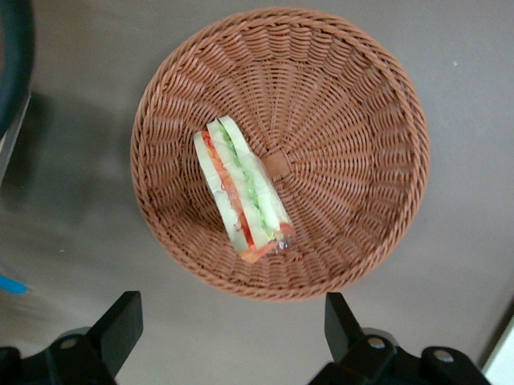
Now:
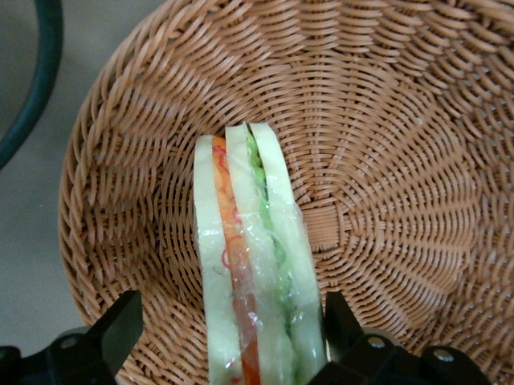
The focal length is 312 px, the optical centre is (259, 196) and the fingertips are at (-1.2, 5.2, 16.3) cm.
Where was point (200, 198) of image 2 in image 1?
[202, 166]
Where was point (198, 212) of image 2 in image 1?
[203, 173]
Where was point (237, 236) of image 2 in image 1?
[226, 176]
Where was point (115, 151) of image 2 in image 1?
[153, 155]
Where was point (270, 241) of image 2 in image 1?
[241, 173]
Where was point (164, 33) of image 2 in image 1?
[159, 88]
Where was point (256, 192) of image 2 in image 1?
[230, 152]
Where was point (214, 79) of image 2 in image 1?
[193, 99]
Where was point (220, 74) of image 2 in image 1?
[195, 95]
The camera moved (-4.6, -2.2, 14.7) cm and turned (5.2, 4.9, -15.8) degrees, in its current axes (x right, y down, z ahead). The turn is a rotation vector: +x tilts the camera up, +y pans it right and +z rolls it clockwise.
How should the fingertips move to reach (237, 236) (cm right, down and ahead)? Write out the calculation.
In image 1: (226, 176)
Lens distortion: small
With the camera's turn undone = (226, 176) rotated by (-5.2, -4.9, 15.8) degrees = (202, 192)
Disparity in y = 192 - 236 = -44 px
Pixels from centre = 192 - 196 = -4 px
Depth = (focal length × move down - pixels from centre × move ahead) / disparity = (312 × (-2.2) - (-4) × 14.7) / (-44) = (-686.4 - (-58.8)) / (-44) = -627.6 / (-44) = 14.3 cm
Right of the camera = (x - centre x) × depth / focal length = (237 - 259) × 14.3 / 312 = -1.0 cm
Down from the camera = (y - centre y) × depth / focal length = (236 - 196) × 14.3 / 312 = 1.8 cm
Offset = (right, down, depth) - fingertips = (-1.0, 1.8, 14.3) - (-1.2, 5.2, 16.3) = (0.2, -3.4, -2.0) cm
If I closed now, would that point be between the fingertips? no
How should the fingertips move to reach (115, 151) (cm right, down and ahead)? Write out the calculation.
In image 1: (153, 155)
Lens distortion: small
With the camera's turn undone = (153, 155) rotated by (-5.2, -4.9, 15.8) degrees = (136, 151)
Disparity in x = 136 - 115 = 21 px
Pixels from centre = 136 - 259 = -123 px
Depth = (focal length × move right - pixels from centre × move ahead) / disparity = (312 × (-4.6) - (-123) × 14.7) / 21 = (-1435.2 - (-1808.1)) / 21 = 372.9 / 21 = 17.8 cm
Right of the camera = (x - centre x) × depth / focal length = (115 - 259) × 17.8 / 312 = -8.2 cm
Down from the camera = (y - centre y) × depth / focal length = (151 - 196) × 17.8 / 312 = -2.6 cm
Offset = (right, down, depth) - fingertips = (-8.2, -2.6, 17.8) - (-1.2, 5.2, 16.3) = (-7.0, -7.8, 1.5) cm
If I closed now, would that point be between the fingertips? no
